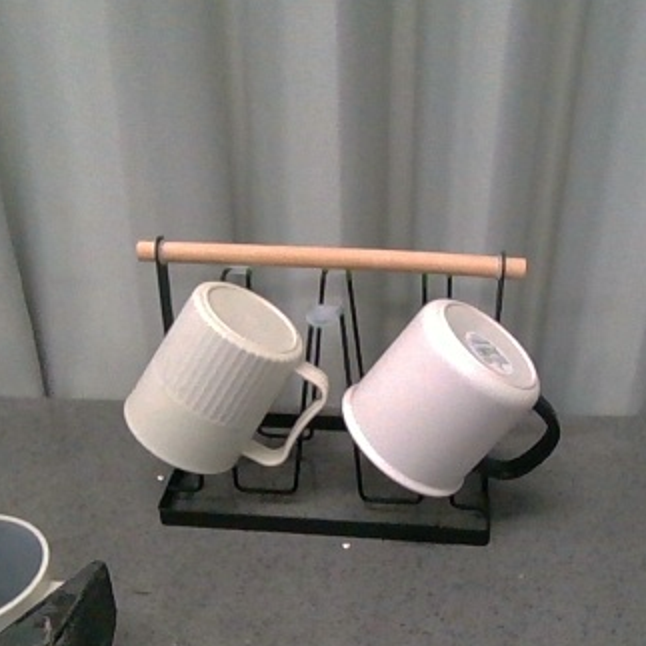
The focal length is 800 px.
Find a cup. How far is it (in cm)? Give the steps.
Location: (221, 369)
Edges: (180, 469), (281, 312)
Apparent size = √((281 - 180)² + (469 - 312)²) = 187 px
Actual size ≈ 11.7 cm
Distance = focal length × actual size / apparent size = 800 × 11.7 / 187 = 50.1 cm
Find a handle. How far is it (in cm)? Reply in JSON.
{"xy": [269, 455], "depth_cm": 52.6}
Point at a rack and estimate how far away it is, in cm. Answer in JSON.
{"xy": [327, 493], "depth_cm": 57.9}
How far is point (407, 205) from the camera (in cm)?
65.4
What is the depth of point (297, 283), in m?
0.551
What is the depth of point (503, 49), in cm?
55.1
